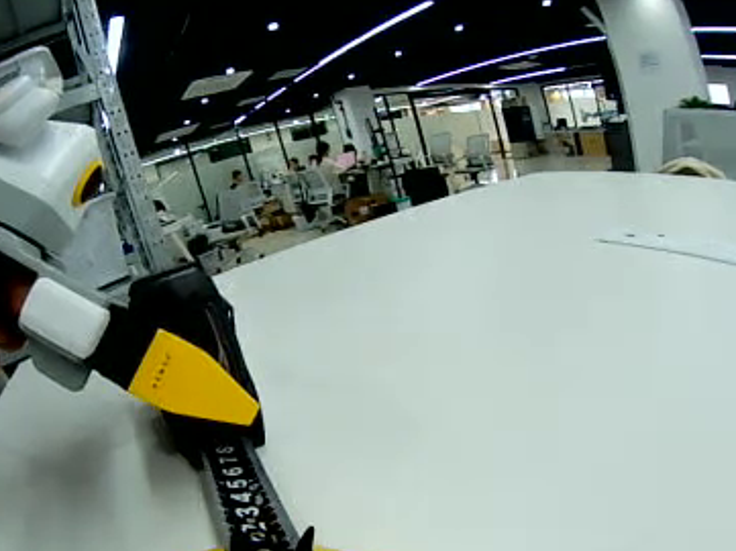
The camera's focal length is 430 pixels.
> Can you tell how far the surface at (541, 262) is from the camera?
14.0 inches
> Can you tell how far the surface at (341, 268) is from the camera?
18.8 inches
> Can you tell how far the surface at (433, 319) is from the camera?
11.2 inches
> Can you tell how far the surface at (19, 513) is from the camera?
5.6 inches
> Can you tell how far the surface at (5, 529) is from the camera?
5.0 inches
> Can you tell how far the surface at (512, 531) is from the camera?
4.4 inches
